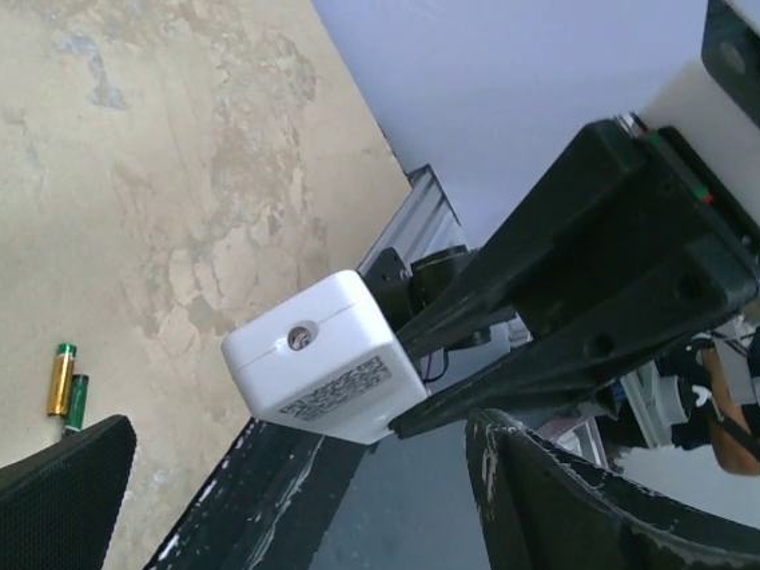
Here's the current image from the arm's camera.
What lateral offset do the fingertips have to make up to be aligned with the label located at (x=346, y=386)?

About 1 centimetre right, I think.

